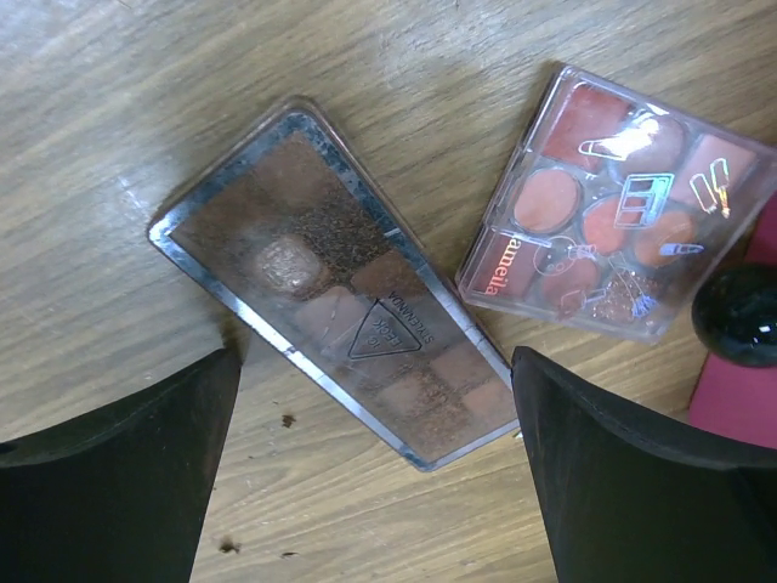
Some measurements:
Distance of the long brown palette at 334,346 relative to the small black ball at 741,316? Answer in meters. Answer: I'd say 0.114m.
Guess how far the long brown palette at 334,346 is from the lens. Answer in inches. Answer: It's roughly 5.7in from the lens.
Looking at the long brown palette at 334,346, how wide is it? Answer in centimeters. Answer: 5.2cm or so.
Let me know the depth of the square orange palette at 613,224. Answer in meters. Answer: Roughly 0.134m from the viewpoint.
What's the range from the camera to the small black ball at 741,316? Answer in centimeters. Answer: Its depth is about 12.8cm.
